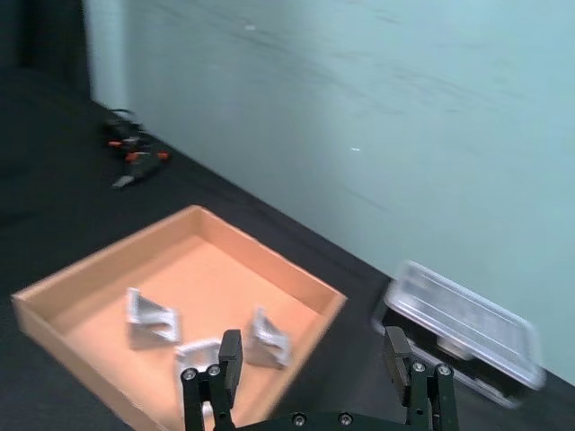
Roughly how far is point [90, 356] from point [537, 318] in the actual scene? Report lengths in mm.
Approximately 727 millimetres
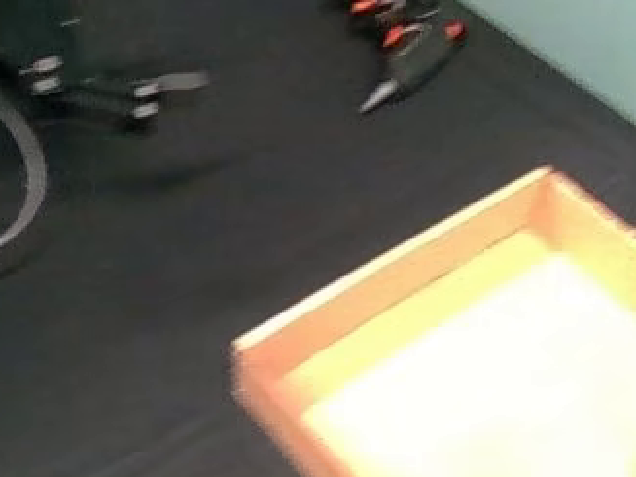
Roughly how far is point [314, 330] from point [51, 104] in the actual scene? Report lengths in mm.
Approximately 151 millimetres
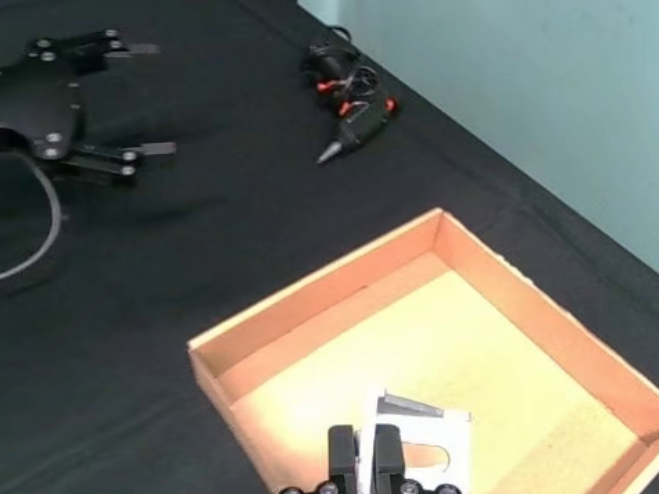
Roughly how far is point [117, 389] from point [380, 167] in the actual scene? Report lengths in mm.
Approximately 281 millimetres
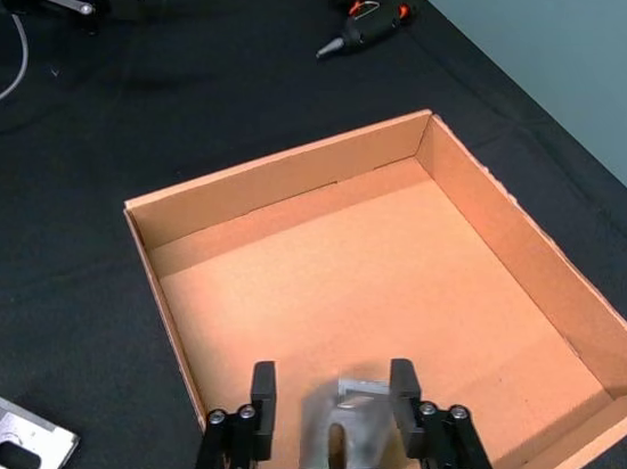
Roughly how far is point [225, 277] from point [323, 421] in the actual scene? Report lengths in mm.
Approximately 94 millimetres
